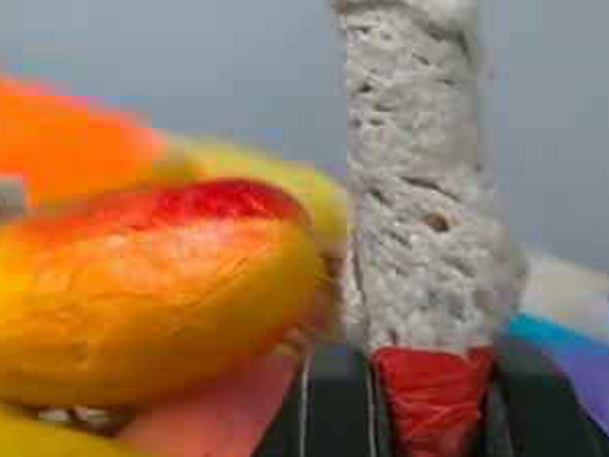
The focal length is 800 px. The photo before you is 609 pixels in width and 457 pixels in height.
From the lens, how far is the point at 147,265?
7.24 inches

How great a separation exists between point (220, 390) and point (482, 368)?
0.415 feet

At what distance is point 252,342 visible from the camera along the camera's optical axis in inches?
7.41

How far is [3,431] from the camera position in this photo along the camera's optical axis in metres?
0.17

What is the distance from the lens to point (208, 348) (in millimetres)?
185

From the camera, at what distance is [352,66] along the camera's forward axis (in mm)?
86

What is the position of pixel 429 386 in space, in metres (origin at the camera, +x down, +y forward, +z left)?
(0.015, 0.076, -0.012)

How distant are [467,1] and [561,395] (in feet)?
0.14

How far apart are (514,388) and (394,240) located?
0.061 feet

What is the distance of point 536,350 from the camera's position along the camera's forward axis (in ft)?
0.27

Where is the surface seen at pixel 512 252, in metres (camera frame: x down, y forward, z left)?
(0.002, 0.078, -0.020)

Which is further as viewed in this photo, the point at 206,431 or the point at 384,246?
the point at 206,431

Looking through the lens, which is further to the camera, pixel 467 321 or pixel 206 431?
pixel 206 431

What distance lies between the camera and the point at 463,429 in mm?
76

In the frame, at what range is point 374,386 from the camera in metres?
0.07

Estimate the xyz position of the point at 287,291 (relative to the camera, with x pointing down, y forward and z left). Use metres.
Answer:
(0.015, 0.188, 0.004)

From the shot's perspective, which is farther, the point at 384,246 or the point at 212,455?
the point at 212,455

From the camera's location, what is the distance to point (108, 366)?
186 millimetres

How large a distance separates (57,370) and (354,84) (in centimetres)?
13.0

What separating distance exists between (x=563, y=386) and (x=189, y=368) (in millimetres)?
124

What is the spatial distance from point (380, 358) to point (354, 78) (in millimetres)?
29
